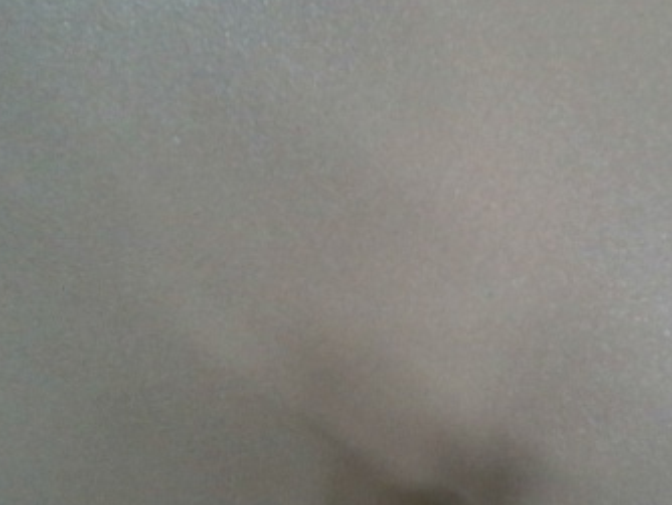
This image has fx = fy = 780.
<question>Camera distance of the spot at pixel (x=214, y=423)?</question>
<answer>~15.4 cm</answer>
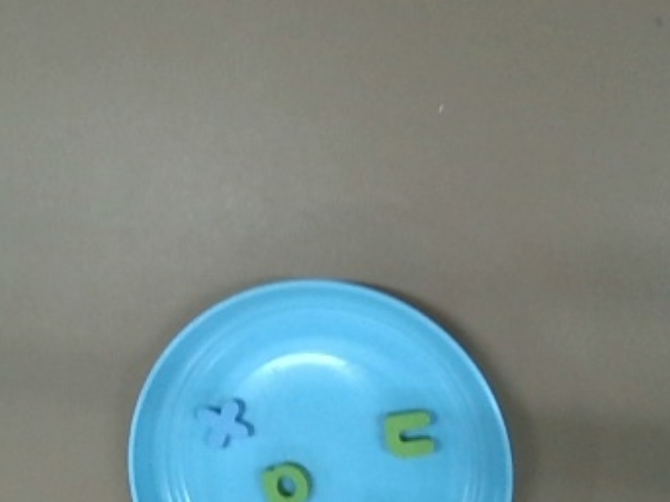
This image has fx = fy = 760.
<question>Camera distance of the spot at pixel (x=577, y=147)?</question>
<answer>~38.4 cm</answer>
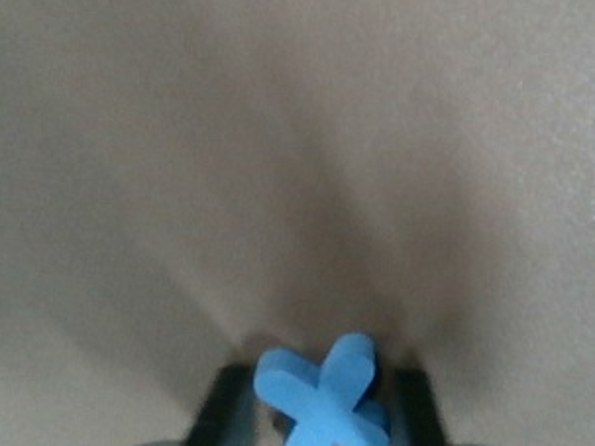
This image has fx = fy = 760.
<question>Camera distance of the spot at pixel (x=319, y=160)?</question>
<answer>~14.1 cm</answer>
